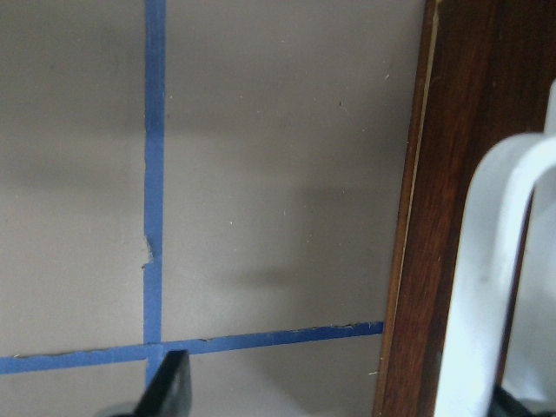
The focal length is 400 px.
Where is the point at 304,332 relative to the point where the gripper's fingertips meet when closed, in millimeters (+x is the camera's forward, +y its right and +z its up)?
(112, 4, -25)

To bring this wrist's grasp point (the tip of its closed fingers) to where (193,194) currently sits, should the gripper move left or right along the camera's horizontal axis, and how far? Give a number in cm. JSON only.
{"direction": "left", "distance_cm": 6.2}

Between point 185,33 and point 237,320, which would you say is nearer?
point 185,33

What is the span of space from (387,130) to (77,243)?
0.643 feet

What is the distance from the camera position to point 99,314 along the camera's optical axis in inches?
8.84

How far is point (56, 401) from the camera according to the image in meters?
0.23

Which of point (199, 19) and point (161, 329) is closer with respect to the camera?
point (199, 19)

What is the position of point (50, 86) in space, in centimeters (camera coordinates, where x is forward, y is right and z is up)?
(19.5, -11.3, 5.8)

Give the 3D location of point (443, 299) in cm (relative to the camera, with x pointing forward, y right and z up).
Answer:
(23.5, 9.4, -5.5)

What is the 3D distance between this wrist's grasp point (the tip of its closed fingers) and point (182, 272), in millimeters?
105

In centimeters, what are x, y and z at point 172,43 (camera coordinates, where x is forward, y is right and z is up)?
(21.0, -5.8, 8.5)

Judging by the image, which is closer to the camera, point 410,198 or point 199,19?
point 199,19

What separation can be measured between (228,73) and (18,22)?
0.10 m

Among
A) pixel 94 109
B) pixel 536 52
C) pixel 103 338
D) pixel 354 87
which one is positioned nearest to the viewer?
pixel 536 52

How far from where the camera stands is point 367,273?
27.9 cm

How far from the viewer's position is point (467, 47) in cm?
22.0

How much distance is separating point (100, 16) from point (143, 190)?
89 millimetres

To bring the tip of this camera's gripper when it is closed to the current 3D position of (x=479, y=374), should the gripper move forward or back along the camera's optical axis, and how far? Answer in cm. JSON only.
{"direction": "back", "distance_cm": 3.9}

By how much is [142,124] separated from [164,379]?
0.450ft

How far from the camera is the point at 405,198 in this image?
0.27 meters

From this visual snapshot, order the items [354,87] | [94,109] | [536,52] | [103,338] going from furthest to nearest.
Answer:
[354,87]
[103,338]
[94,109]
[536,52]

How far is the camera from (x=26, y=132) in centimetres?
19.6

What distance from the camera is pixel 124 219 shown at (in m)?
0.22

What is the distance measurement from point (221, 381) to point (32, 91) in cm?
19.8

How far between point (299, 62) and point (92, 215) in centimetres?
14.4

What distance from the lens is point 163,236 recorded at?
228 millimetres

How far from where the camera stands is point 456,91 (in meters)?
0.23
